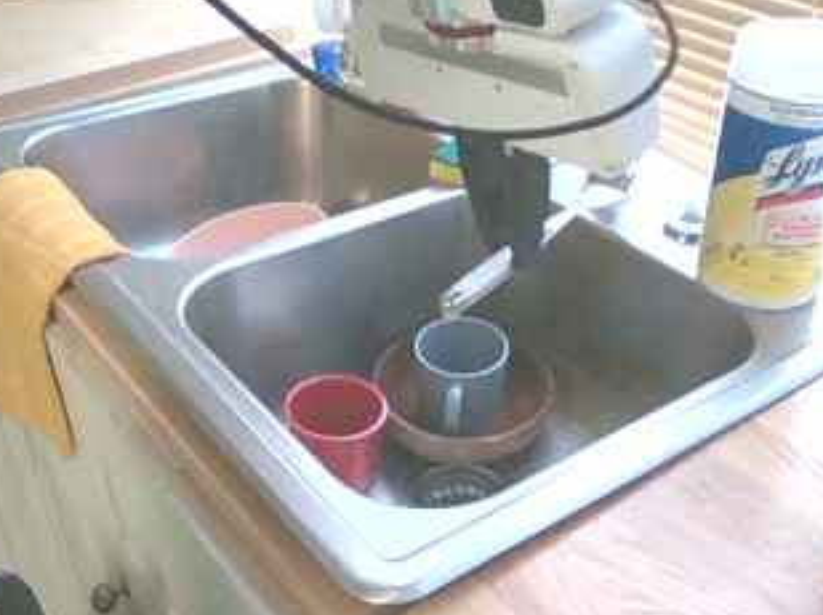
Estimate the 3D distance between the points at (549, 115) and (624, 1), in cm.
6.5
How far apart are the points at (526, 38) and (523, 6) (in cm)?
2.0
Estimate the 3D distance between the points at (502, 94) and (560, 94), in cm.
4.3
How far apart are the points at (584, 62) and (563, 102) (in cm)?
3.7
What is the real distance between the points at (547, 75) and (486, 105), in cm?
5.2
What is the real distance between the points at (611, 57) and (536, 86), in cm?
5.2
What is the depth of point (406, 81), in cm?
60.6
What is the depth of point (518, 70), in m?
0.534
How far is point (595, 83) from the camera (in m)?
0.488
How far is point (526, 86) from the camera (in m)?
0.533
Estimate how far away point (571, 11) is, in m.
0.467
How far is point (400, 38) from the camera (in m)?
0.592
